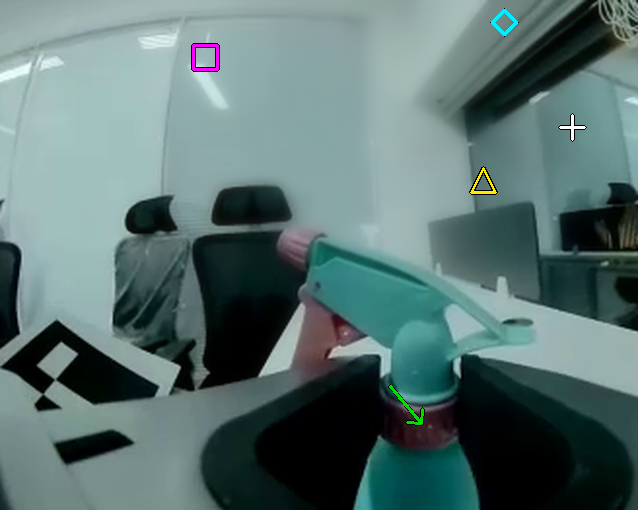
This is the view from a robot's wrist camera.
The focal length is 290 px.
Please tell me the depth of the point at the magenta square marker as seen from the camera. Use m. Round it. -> 1.5
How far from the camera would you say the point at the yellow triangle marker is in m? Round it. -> 1.5
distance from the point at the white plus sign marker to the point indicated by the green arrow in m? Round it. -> 1.5
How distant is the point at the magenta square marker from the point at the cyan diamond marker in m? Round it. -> 1.6
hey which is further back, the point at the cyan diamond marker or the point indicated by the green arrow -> point at the cyan diamond marker
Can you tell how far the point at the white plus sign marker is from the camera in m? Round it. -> 0.9
